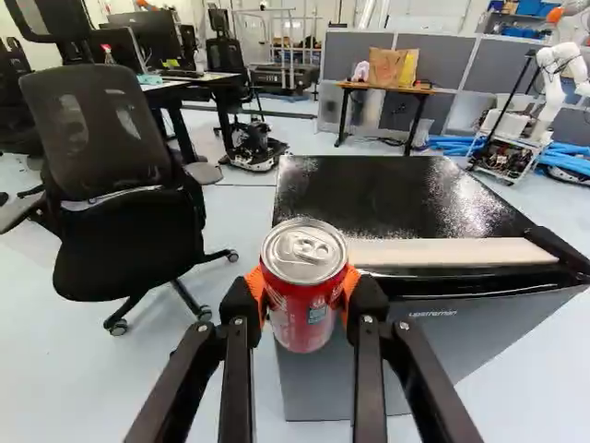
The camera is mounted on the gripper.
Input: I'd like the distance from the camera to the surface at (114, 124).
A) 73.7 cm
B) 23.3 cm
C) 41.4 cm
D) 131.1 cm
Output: A
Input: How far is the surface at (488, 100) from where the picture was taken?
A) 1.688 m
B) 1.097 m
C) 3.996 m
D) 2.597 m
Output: D
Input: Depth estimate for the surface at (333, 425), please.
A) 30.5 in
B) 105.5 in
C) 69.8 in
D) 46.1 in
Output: A
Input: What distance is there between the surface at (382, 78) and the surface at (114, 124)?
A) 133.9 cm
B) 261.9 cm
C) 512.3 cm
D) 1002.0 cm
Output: B
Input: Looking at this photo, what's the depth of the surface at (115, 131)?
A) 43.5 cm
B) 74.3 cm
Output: B
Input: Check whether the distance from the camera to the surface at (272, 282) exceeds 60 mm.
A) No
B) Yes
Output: B
